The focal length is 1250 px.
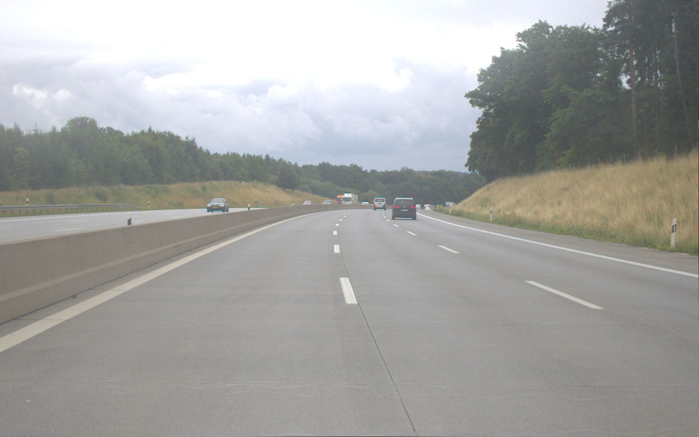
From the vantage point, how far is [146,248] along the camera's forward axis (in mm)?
25941

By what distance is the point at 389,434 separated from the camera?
26.7ft

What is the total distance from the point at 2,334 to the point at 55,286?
3.64 m

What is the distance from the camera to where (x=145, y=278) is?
74.3 feet

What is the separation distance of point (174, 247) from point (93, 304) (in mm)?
12922

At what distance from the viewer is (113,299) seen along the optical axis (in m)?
18.1

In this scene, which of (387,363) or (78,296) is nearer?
(387,363)

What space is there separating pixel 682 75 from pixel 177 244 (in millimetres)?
18708

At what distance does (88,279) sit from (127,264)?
12.3 ft

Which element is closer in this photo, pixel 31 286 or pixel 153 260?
pixel 31 286

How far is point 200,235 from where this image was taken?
36.2 metres

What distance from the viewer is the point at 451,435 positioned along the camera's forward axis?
8094 mm

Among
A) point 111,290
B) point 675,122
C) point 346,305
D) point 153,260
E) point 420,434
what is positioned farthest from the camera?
point 675,122

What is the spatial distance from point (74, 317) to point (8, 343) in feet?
9.50

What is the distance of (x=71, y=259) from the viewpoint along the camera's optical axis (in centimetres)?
1865

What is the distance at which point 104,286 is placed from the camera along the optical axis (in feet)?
67.7

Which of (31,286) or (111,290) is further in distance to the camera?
(111,290)

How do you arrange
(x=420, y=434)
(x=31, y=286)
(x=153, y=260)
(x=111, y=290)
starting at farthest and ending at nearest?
(x=153, y=260)
(x=111, y=290)
(x=31, y=286)
(x=420, y=434)

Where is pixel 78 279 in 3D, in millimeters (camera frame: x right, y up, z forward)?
(-4003, -963, 18564)

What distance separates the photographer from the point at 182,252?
103 ft

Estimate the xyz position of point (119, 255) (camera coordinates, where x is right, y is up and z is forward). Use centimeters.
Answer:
(-415, -75, 2277)

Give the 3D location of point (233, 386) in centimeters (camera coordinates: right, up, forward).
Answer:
(-91, -138, 1001)

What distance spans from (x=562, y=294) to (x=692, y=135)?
22.2 m
